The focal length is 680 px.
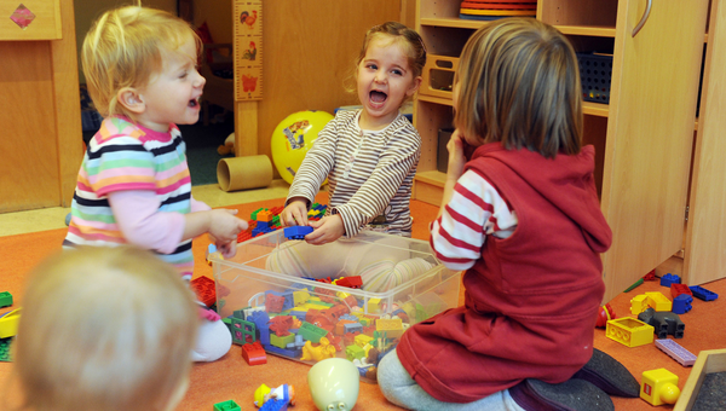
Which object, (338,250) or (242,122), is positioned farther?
(242,122)

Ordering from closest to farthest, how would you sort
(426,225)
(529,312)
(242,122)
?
(529,312) → (426,225) → (242,122)

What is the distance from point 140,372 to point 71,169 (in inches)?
71.0

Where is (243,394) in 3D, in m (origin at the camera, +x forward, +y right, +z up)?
(1.17, -0.20, -0.32)

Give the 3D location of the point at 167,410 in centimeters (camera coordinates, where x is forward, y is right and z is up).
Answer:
(63, -18, -19)

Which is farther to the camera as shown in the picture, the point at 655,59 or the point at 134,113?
the point at 655,59

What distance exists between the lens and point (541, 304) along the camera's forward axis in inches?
39.8

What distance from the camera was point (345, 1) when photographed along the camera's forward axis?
8.91 ft

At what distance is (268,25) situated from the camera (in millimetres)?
2541

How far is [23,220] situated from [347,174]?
3.61ft

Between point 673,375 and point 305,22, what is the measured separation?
1.94m

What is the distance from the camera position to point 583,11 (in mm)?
1896

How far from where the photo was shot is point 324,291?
130 centimetres

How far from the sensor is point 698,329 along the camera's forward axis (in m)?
1.44

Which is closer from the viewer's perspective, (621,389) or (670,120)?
(621,389)

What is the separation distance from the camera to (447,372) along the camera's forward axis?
1055 millimetres

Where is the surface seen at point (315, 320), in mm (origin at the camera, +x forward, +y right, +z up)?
(1305, -92, -221)

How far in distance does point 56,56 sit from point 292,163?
2.73 feet

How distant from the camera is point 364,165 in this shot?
1.58 m

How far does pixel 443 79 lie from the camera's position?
2316 mm

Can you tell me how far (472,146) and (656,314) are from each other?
0.61 metres

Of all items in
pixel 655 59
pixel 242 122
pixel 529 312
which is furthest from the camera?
pixel 242 122

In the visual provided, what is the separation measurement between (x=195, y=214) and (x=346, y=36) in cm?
175
